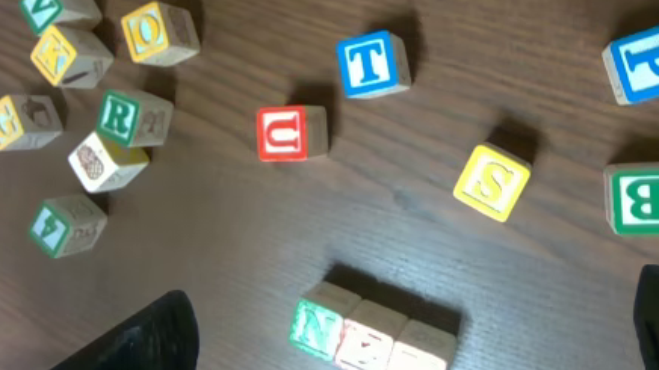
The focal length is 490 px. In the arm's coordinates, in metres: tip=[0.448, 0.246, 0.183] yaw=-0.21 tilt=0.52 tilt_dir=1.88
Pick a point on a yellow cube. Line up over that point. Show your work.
Yellow cube: at (493, 178)
Where the gripper would land: (487, 215)
Gap right in the image ~ 0.003 m
Gap up in the image ~ 0.018 m
Image right, in the arm's axes = (cos(yaw), sin(yaw)) = (cos(-0.21), sin(-0.21)) = (0.978, -0.208)
Image up, in the arm's axes = (-sin(yaw), cos(yaw)) = (0.208, 0.978)
Move = gap right * image right + gap up * image up = 0.003 * (0.978, -0.208) + 0.018 * (0.208, 0.978) = (0.007, 0.017) m
Target = tip + move = (0.448, 0.246) + (0.007, 0.017) = (0.455, 0.263) m
Distance to move = sqrt(0.007**2 + 0.017**2) = 0.018 m
Lined up before moving (within 0.02 m)? 0.018 < 0.02, so yes
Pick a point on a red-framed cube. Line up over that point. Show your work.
Red-framed cube: at (292, 126)
Where the gripper would land: (487, 215)
Gap right in the image ~ -0.107 m
Gap up in the image ~ 0.045 m
Image right, in the arm's axes = (cos(yaw), sin(yaw)) = (cos(-0.21), sin(-0.21)) = (0.978, -0.208)
Image up, in the arm's axes = (-sin(yaw), cos(yaw)) = (0.208, 0.978)
Move = gap right * image right + gap up * image up = -0.107 * (0.978, -0.208) + 0.045 * (0.208, 0.978) = (-0.095, 0.066) m
Target = tip + move = (0.448, 0.246) + (-0.095, 0.066) = (0.353, 0.312) m
Distance to move = sqrt((-0.095)**2 + 0.066**2) = 0.116 m
Lined up before moving (within 0.02 m)? 0.116 >= 0.02, so no
